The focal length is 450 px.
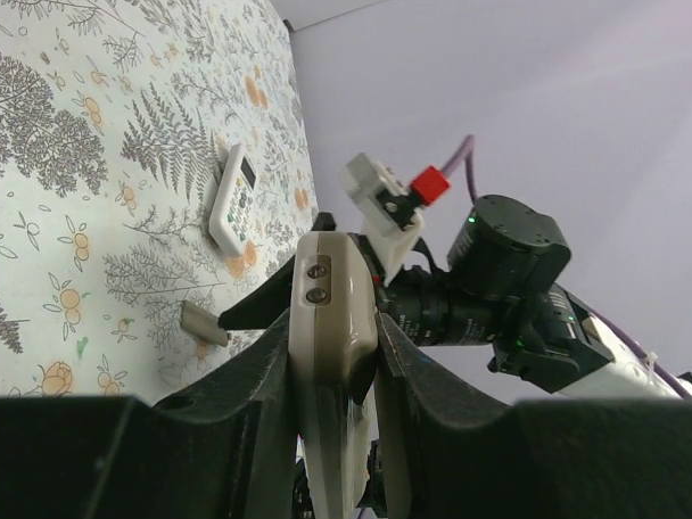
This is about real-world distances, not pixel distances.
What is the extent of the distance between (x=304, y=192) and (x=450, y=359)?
396 millimetres

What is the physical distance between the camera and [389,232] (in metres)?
0.272

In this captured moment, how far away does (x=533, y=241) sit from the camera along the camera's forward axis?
28.7 cm

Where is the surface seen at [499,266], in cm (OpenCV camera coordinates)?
(10.2, 0.5, 29.9)

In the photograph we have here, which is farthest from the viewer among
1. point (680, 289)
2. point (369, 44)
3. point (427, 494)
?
point (369, 44)

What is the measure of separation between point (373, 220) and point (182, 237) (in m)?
0.179

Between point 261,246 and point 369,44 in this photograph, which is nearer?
point 261,246

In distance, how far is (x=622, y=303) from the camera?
2.443ft

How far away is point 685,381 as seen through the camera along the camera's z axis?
429 mm

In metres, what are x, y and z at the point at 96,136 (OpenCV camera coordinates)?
(-0.163, -0.081, 0.289)

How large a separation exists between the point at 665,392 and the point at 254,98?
22.26 inches

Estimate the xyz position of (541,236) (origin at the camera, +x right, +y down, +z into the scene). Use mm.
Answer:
(129, -15, 294)

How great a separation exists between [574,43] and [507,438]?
93.6 centimetres

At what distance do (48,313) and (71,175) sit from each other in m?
0.085

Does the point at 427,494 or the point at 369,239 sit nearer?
the point at 427,494

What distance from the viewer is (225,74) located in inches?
20.45

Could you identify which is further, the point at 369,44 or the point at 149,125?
the point at 369,44

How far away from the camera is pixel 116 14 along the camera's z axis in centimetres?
33.6

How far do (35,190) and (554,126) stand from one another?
793 mm

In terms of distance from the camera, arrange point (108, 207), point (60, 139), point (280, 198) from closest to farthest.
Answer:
point (60, 139), point (108, 207), point (280, 198)

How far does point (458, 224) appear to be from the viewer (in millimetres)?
817

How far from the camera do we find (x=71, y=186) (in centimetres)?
26.0

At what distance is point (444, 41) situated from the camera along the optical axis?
0.844 metres
